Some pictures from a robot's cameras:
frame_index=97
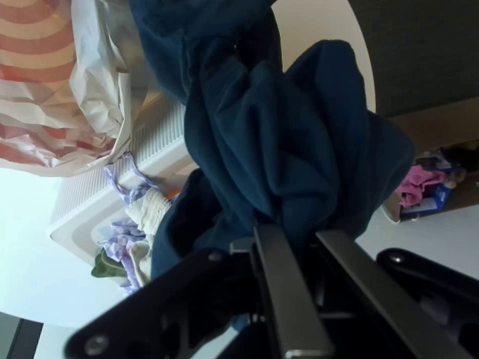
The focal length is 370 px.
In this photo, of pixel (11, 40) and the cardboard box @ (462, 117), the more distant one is the cardboard box @ (462, 117).
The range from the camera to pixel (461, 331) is 10.1 centimetres.
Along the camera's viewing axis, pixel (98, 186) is 52.2 centimetres out.
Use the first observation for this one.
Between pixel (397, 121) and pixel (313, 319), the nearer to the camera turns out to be pixel (313, 319).
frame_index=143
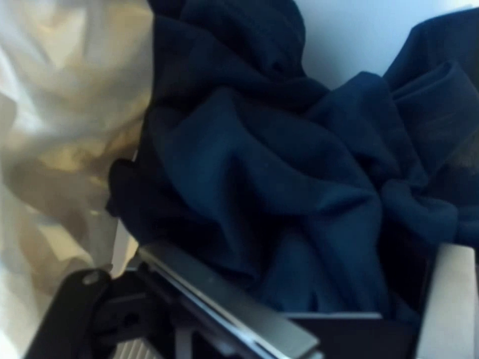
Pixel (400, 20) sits 18.4 centimetres from the camera.
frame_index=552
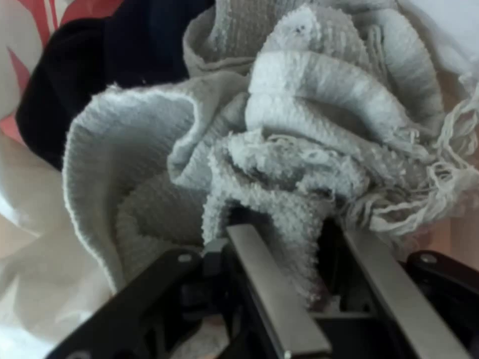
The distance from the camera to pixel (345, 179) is 11.9 centimetres.
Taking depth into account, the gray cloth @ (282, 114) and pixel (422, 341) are 7.4 centimetres apart.
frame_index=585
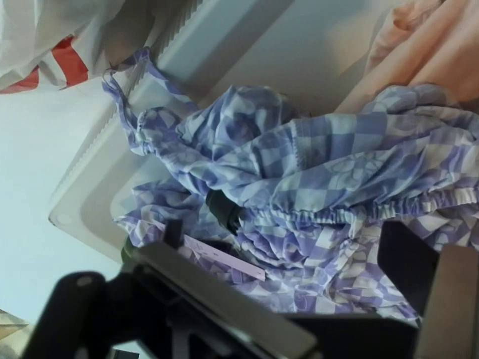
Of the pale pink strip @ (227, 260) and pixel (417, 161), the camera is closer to pixel (417, 161).
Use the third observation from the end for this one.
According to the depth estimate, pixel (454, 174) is 19.0 centimetres from the camera.
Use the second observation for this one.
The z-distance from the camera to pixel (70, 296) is 9.2 centimetres.
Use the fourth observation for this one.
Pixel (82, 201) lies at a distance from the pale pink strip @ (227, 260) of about 14.7 centimetres.
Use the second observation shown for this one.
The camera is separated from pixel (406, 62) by 18.2 centimetres.
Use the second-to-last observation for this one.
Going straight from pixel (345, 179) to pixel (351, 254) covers 2.5 centimetres.
